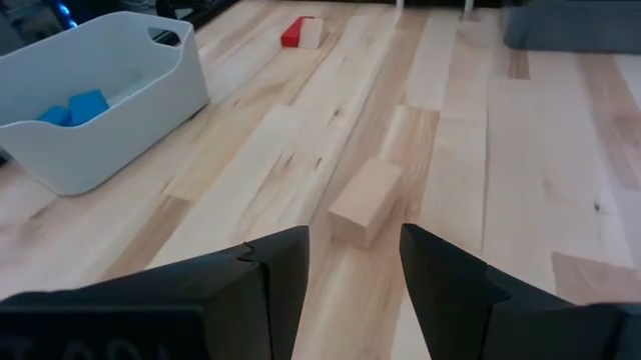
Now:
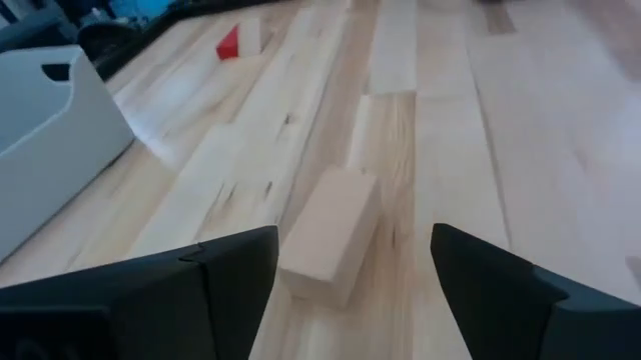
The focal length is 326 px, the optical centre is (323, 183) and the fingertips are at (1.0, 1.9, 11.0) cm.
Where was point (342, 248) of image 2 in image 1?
[374, 209]
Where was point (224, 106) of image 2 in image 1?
[285, 89]
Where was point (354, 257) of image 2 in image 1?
[379, 217]
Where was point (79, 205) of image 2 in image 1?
[167, 145]
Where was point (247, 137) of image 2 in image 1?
[303, 119]
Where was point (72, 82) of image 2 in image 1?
[182, 51]
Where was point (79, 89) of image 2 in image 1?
[185, 57]
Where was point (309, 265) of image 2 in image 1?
[352, 215]
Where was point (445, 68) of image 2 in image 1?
[467, 98]
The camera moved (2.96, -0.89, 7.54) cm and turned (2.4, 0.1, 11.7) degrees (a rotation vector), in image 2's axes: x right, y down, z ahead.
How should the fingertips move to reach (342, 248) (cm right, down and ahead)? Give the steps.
In image 1: (374, 209)
Lens distortion: small
With the camera's turn undone = (374, 209) rotated by (-2.4, -0.1, -11.7) degrees = (379, 212)
Parallax in x = 379 - 342 = 37 px
Pixels from centre = 379 - 323 = 56 px
Depth = (focal length * move right - pixels from centre * move ahead) / parallax = (326 * 2.96 - 56 * 7.54) / 37 = (964.96 - 422.24) / 37 = 542.72 / 37 = 14.7 cm
Right of the camera = (x - centre x) * depth / focal length = (342 - 323) * 14.7 / 326 = 0.9 cm
Down from the camera = (y - centre y) * depth / focal length = (248 - 183) * 14.7 / 326 = 2.9 cm
Offset = (right, down, depth) - fingertips = (0.9, 2.9, 14.7) - (1.0, 1.9, 11.0) = (-0.1, 1.0, 3.7) cm
If I closed now, would that point be between the fingertips? no
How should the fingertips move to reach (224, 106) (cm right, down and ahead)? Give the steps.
In image 1: (285, 89)
Lens distortion: small
With the camera's turn undone = (285, 89) rotated by (-2.4, -0.1, -11.7) degrees = (268, 113)
Parallax in x = 268 - 224 = 44 px
Pixels from centre = 268 - 323 = -55 px
Depth = (focal length * move right - pixels from centre * move ahead) / parallax = (326 * 2.96 - (-55) * 7.54) / 44 = (964.96 - (-414.7)) / 44 = 1379.66 / 44 = 31.4 cm
Right of the camera = (x - centre x) * depth / focal length = (224 - 323) * 31.4 / 326 = -9.5 cm
Down from the camera = (y - centre y) * depth / focal length = (106 - 183) * 31.4 / 326 = -7.4 cm
Offset = (right, down, depth) - fingertips = (-9.5, -7.4, 31.4) - (1.0, 1.9, 11.0) = (-10.5, -9.3, 20.4) cm
If I closed now, would that point be between the fingertips? no
